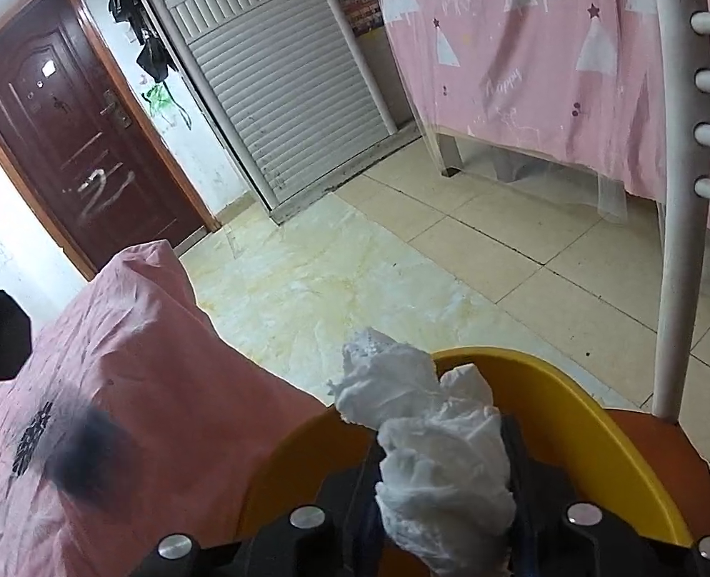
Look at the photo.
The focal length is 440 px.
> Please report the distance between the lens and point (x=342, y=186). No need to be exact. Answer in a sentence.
The distance from the camera to point (x=342, y=186) is 220 cm.
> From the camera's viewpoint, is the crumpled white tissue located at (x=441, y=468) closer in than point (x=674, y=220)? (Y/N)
Y
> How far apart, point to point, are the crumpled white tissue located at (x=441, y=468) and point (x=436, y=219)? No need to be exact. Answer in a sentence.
The actual distance between the crumpled white tissue located at (x=441, y=468) and point (x=436, y=219) is close to 156 cm.
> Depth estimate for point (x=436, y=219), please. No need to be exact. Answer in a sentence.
The camera is separated from point (x=436, y=219) by 158 cm.
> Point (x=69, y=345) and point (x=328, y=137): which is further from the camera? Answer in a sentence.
Checking point (x=69, y=345) against point (x=328, y=137), the farther from the camera turns out to be point (x=328, y=137).
